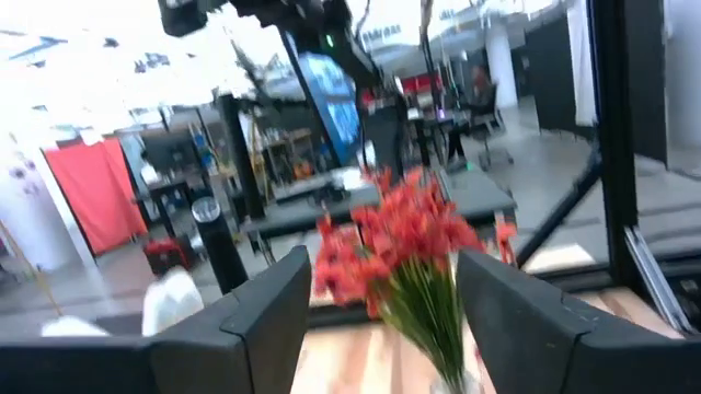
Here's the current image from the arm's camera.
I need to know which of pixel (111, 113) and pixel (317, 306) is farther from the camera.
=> pixel (111, 113)
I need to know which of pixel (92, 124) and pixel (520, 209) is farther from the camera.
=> pixel (92, 124)
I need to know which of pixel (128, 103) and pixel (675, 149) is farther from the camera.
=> pixel (128, 103)
